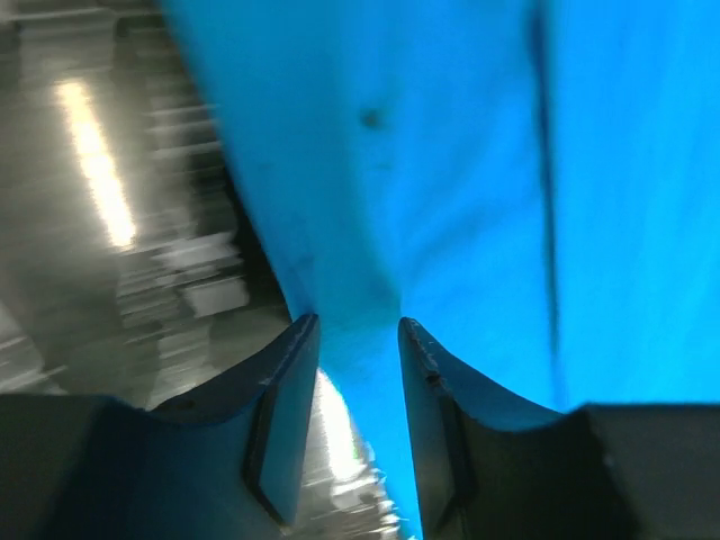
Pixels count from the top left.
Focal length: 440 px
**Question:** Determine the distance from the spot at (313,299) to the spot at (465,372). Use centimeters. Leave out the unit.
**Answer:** 6.6

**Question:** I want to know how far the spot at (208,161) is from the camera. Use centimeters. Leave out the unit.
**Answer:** 12.0

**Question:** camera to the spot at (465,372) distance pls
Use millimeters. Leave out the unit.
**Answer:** 97

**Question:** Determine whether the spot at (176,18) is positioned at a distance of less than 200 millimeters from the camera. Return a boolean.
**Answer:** True

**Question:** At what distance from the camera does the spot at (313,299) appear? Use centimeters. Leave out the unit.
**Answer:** 14.9

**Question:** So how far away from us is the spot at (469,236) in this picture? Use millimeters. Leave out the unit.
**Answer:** 151

